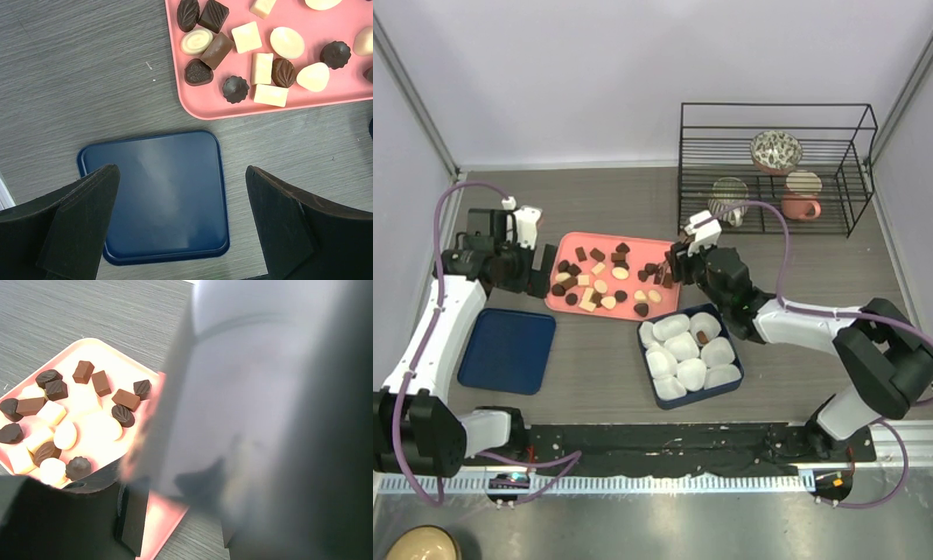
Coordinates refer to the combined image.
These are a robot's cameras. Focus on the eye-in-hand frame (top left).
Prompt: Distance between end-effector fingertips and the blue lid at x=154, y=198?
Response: 18.0 centimetres

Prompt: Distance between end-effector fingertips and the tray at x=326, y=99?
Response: 21.6 centimetres

